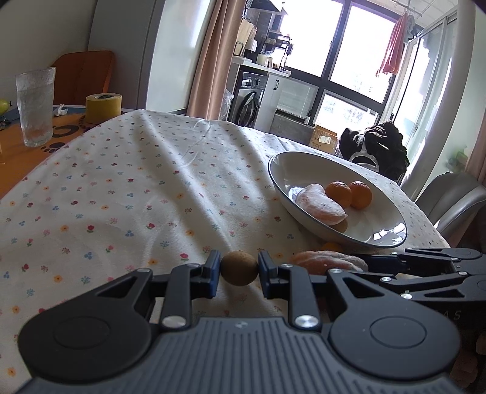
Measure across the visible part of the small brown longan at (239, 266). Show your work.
True size ≈ 2.2 cm
Opposite edges: (239, 250), (239, 286)
Size in pixels = 286 - 250 = 36 px
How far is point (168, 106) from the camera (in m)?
0.985
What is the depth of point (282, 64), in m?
2.369
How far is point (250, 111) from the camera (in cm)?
190.3
